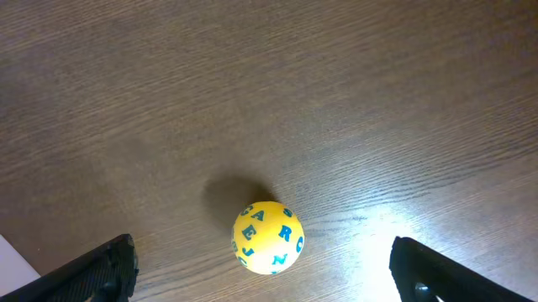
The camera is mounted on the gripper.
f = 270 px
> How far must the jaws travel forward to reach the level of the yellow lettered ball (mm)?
106
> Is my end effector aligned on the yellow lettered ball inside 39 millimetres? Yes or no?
No.
